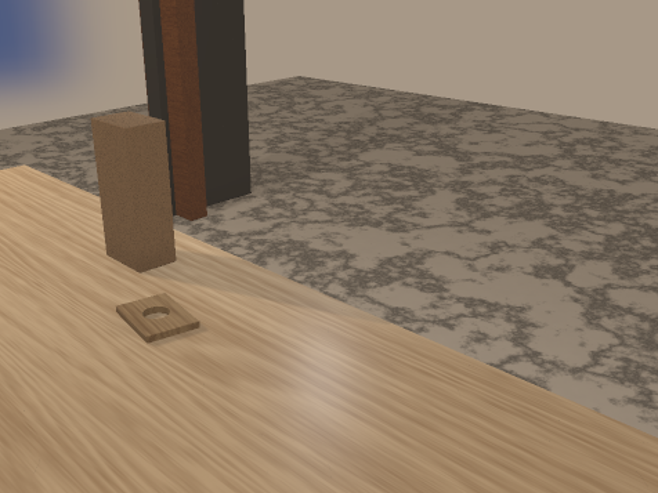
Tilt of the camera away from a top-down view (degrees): 68
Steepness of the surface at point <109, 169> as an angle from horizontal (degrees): 90
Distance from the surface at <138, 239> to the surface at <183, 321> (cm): 21.6
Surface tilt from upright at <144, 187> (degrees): 0
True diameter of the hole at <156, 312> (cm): 3.9
